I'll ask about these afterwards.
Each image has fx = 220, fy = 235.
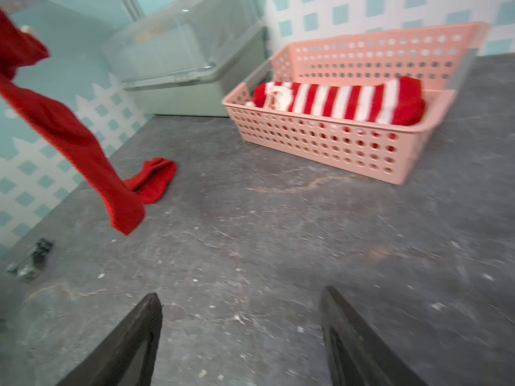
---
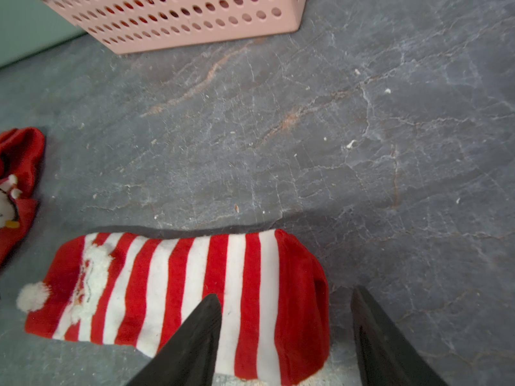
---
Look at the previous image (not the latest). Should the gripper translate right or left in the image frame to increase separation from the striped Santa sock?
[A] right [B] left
B
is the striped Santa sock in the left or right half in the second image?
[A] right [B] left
B
